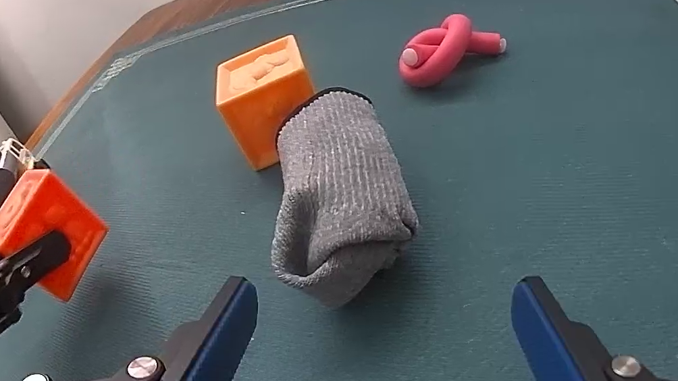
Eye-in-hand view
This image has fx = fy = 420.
From the camera's view, which of left or right makes the statement 'the red-orange cube near x=40, y=203 lies to the ___ of the grey glove' true?

Left.

Seen by the camera, which item is not farther left, the red-orange cube near x=40, y=203 or the grey glove?

The grey glove.

